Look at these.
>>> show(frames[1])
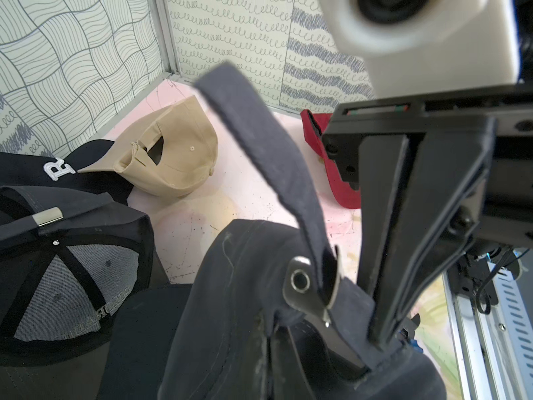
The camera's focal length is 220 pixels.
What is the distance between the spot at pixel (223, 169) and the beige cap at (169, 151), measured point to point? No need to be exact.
Approximately 11 centimetres
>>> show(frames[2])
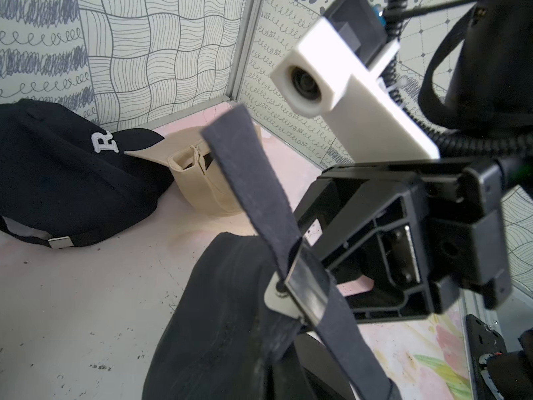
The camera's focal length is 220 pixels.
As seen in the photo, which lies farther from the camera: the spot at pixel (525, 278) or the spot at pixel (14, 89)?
The spot at pixel (525, 278)
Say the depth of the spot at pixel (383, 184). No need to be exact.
Approximately 10 centimetres
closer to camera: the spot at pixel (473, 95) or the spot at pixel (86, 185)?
The spot at pixel (473, 95)
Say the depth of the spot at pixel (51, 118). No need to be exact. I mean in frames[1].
Approximately 41 centimetres
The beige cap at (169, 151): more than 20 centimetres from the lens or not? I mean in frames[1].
Yep
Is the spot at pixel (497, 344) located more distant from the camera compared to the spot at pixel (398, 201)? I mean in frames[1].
Yep
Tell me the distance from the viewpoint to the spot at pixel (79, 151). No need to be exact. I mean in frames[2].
Approximately 26 centimetres
